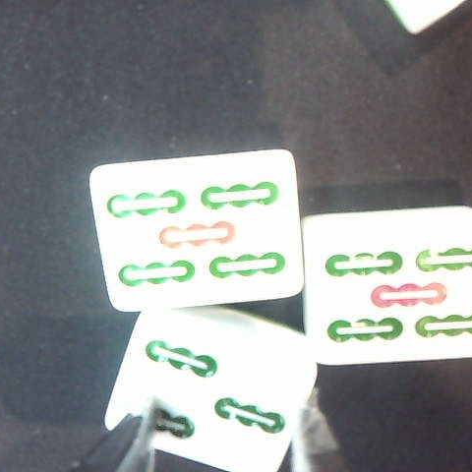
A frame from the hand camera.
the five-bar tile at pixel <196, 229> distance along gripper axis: 24 millimetres
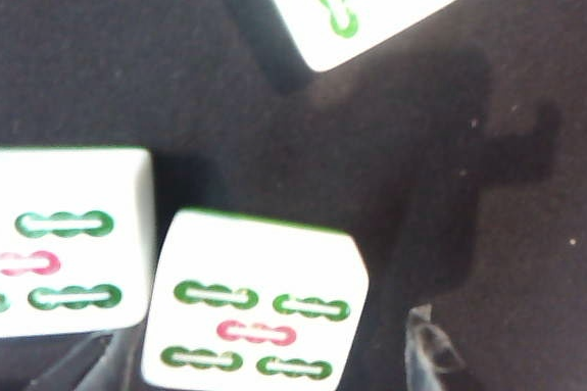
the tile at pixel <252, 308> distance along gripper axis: 8 millimetres
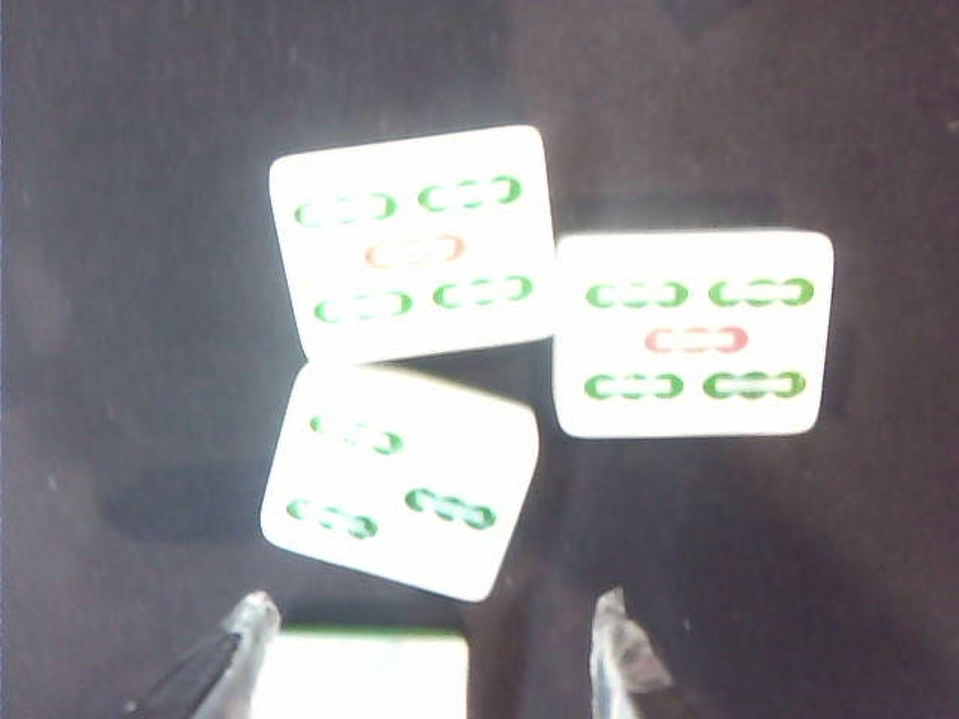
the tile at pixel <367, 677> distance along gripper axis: 32 millimetres
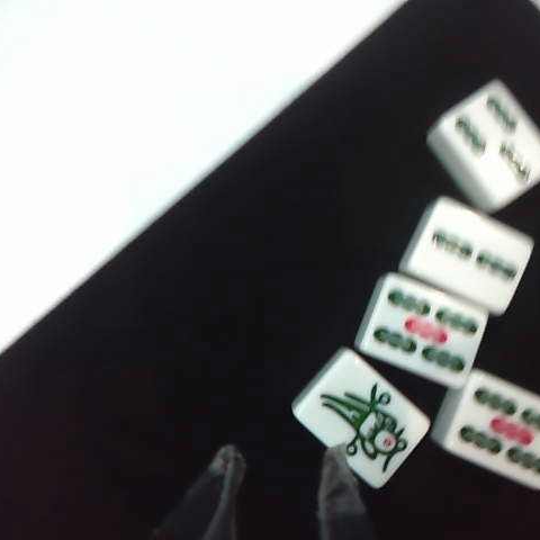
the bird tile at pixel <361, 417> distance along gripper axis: 77 millimetres
